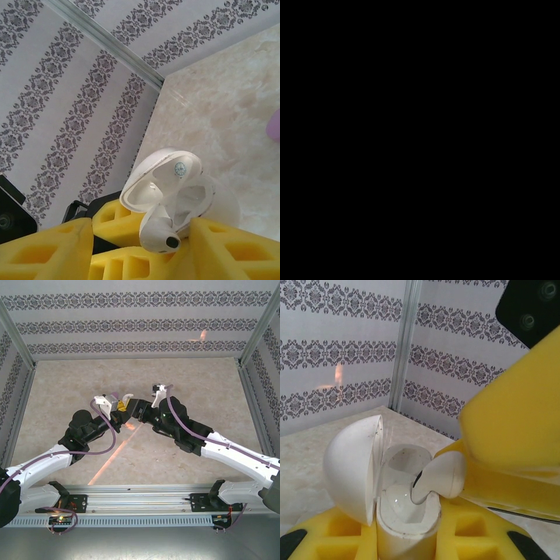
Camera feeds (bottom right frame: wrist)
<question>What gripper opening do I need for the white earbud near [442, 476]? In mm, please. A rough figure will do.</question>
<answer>15</answer>
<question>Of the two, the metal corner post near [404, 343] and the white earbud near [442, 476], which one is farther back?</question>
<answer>metal corner post</answer>
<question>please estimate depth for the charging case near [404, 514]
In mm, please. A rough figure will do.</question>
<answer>69</answer>
